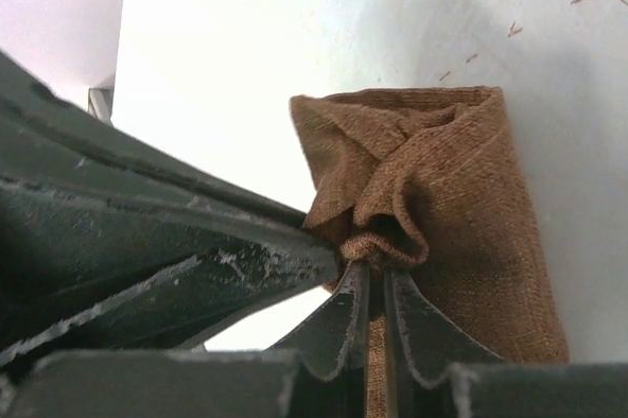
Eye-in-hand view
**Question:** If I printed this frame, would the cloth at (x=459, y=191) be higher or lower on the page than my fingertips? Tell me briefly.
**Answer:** The cloth at (x=459, y=191) is higher in the frame.

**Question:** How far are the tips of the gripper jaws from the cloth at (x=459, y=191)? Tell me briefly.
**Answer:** It measures 1.8 inches.

